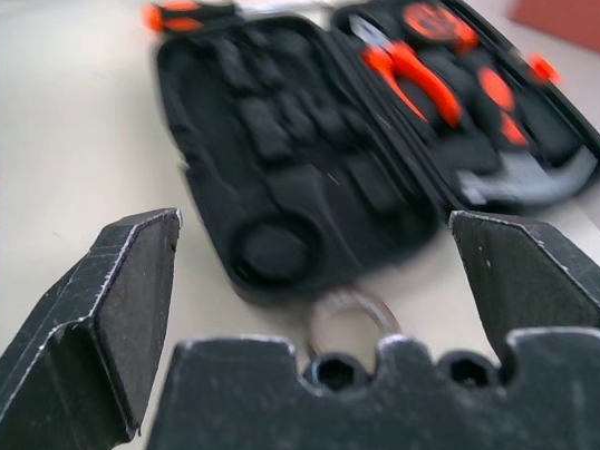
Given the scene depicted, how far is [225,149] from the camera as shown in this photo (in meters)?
0.31

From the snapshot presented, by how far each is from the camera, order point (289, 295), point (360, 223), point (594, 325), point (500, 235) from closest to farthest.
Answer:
point (594, 325) < point (500, 235) < point (289, 295) < point (360, 223)

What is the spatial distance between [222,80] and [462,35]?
207mm

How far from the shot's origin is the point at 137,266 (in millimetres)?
73

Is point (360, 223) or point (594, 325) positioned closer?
point (594, 325)

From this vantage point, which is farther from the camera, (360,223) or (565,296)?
(360,223)

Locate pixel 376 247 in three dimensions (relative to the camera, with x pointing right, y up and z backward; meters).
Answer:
(0.046, -0.014, -0.270)

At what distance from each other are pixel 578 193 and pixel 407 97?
13.5 cm

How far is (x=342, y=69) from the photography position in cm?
33.9

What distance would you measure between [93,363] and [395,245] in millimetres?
227

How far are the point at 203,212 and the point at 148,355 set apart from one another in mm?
194

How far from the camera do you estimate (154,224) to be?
8.5cm

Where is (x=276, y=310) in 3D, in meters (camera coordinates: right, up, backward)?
(-0.014, -0.049, -0.259)

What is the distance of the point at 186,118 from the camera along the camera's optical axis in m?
0.30

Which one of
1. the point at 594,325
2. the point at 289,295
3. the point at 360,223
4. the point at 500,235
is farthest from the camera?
the point at 360,223

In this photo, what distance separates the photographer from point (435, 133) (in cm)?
32.1

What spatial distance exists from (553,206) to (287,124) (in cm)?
18.5

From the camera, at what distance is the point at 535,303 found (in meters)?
0.07

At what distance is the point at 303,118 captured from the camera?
1.038 feet

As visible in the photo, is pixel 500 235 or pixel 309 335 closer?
pixel 500 235

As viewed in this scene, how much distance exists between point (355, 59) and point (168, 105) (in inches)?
5.87

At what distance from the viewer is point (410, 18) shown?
386 mm

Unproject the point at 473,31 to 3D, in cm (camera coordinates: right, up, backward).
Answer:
(15.0, 16.7, -38.0)
